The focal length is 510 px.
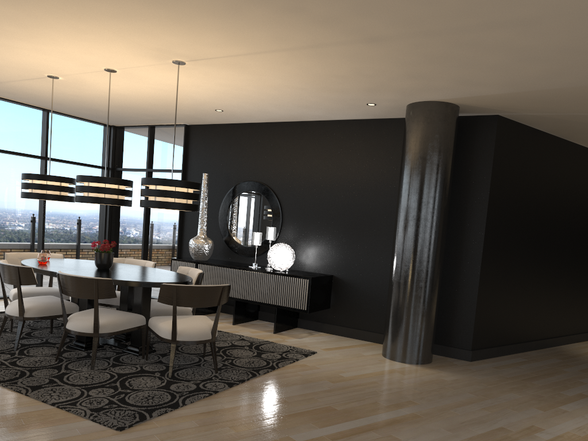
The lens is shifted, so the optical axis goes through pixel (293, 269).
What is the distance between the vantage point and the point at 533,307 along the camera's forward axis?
6.49 meters

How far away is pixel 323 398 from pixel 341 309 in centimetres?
249

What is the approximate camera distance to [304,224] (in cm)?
671

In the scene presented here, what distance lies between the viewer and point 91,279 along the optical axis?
4182 millimetres

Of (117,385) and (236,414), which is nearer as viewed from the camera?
(236,414)

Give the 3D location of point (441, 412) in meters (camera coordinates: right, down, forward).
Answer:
(1.16, 1.13, 3.99)

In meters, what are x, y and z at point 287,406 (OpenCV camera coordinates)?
(-0.05, 1.04, 3.84)

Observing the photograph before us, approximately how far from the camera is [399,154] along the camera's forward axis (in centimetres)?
604

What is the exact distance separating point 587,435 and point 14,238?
23.7ft

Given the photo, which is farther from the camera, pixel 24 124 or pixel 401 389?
pixel 24 124

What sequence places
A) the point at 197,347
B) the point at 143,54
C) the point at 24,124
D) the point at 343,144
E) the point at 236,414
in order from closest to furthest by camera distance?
the point at 236,414
the point at 143,54
the point at 197,347
the point at 343,144
the point at 24,124

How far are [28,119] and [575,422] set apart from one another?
296 inches

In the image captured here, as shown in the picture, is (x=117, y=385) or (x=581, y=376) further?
(x=581, y=376)

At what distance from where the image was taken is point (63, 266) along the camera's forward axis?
5.08 meters

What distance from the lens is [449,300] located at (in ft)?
19.1

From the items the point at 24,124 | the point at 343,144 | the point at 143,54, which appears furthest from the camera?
the point at 24,124

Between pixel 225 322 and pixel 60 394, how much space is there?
10.6 feet

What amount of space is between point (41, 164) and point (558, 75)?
22.0 ft

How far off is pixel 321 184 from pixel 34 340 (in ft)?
12.4

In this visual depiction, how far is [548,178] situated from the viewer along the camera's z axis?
20.7 feet

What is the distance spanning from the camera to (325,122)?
6.51 m

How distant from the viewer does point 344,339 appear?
6.31 metres

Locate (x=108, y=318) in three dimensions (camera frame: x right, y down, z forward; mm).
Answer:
(-1618, 430, 4416)
